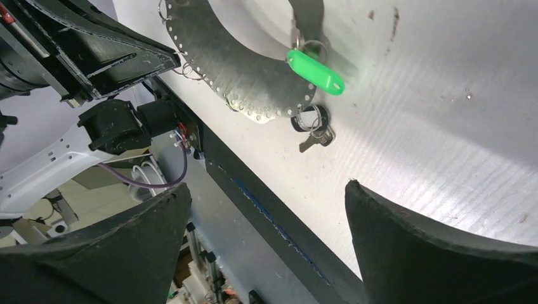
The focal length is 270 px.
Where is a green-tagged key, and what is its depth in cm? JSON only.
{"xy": [311, 69], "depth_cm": 18.4}
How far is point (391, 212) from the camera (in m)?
0.096
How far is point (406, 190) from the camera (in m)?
0.195
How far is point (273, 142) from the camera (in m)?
0.305
